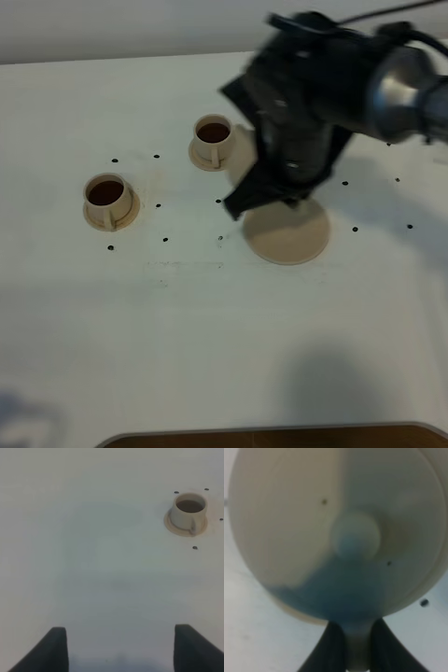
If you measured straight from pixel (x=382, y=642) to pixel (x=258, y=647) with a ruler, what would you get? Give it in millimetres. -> ~166 mm
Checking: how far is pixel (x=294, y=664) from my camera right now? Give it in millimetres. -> The depth is 238 mm.
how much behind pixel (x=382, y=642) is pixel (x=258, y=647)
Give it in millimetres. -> Around 139 mm deeper.
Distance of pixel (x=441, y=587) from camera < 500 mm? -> Yes
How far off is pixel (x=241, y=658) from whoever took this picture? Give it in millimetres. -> Pixel (x=241, y=658) sits about 233 mm away.
